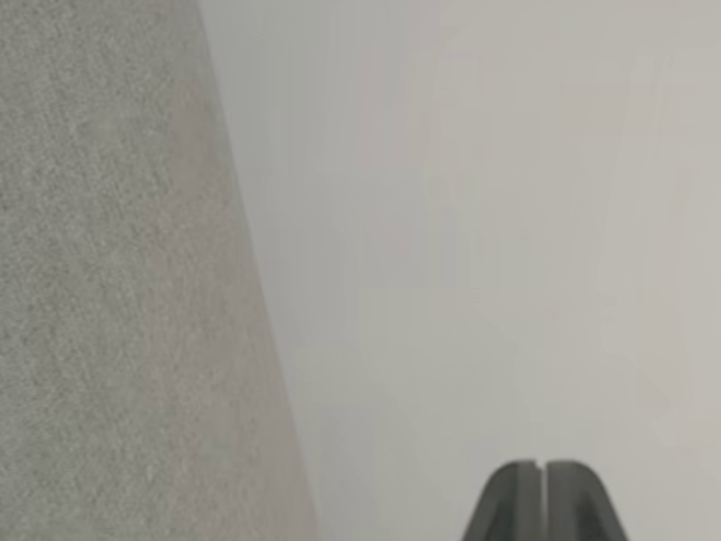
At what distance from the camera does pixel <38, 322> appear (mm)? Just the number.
247
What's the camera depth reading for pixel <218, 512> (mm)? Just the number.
336
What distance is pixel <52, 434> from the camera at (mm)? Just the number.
247
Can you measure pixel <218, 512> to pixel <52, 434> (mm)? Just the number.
103
